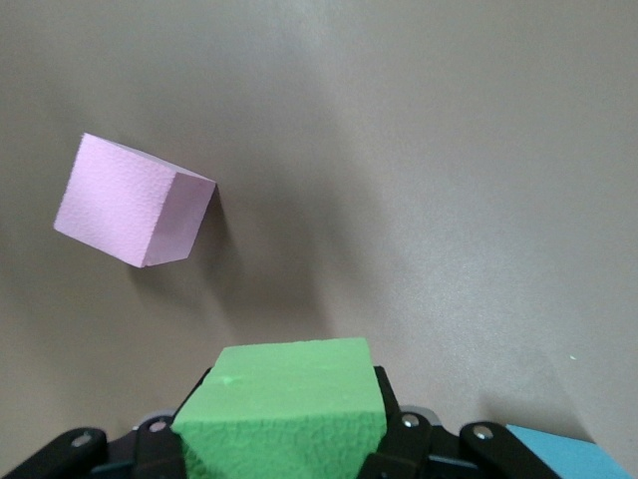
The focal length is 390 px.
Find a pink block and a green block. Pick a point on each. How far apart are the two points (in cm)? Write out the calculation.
Pink block: pixel (132, 205), depth ≈ 21.8 cm
Green block: pixel (291, 409), depth ≈ 10.8 cm
Gap across the image ≈ 12.0 cm
Depth gap = 21.8 − 10.8 = 11.0 cm
Distance = √(gap across the image² + depth gap²) = √(12.0² + 11.0²) = 16.3 cm
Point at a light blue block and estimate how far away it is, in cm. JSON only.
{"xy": [572, 458], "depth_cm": 22.8}
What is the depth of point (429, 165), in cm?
25.7
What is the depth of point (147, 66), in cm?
27.7
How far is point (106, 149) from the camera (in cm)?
21.8
